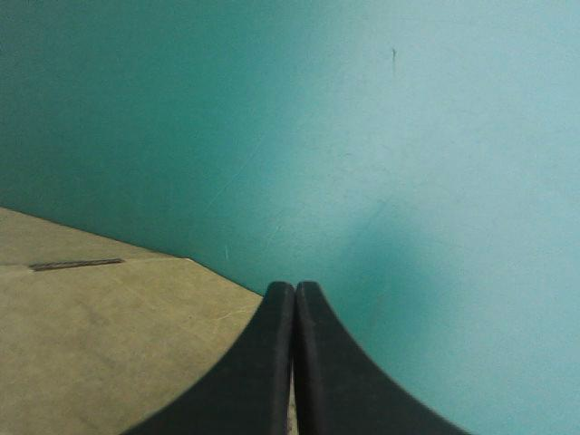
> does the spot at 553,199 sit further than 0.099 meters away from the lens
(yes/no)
Yes.
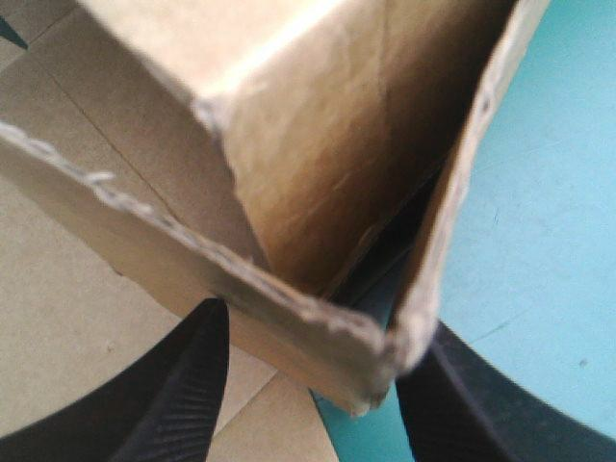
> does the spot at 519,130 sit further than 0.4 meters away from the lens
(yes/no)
No.
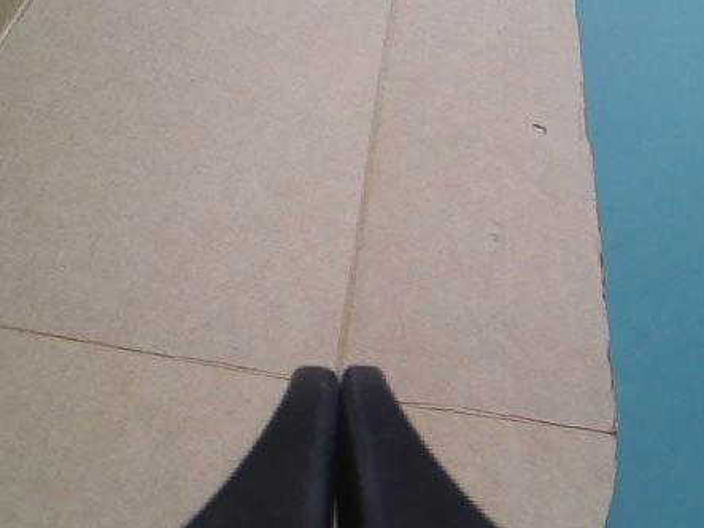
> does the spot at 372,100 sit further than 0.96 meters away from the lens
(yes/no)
No.
